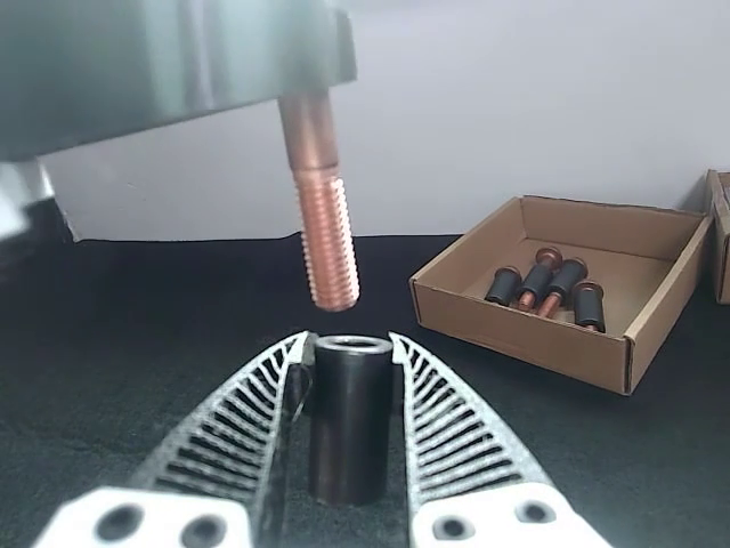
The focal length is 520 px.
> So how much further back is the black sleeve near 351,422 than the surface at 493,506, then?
The front-to-back separation from the surface at 493,506 back to the black sleeve near 351,422 is 4.3 centimeters.
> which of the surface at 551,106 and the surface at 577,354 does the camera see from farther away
Checking the surface at 551,106 against the surface at 577,354, the farther from the camera turns out to be the surface at 551,106.
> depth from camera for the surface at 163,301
The range from the camera to the surface at 163,301 is 55.1 centimeters.
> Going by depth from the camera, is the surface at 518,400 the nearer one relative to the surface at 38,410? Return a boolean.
True
